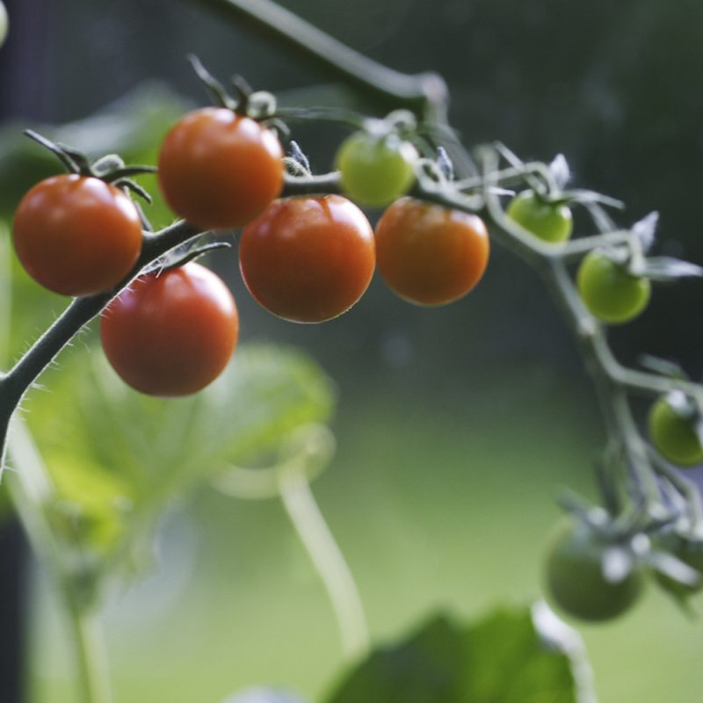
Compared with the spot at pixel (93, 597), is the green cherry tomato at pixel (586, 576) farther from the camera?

No.

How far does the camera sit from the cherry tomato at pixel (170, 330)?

Around 25.8 cm.

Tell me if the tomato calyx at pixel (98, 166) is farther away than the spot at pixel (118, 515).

No.

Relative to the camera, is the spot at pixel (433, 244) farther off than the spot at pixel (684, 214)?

No.

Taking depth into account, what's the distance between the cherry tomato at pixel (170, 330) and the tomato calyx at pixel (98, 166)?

Around 3.0 cm.

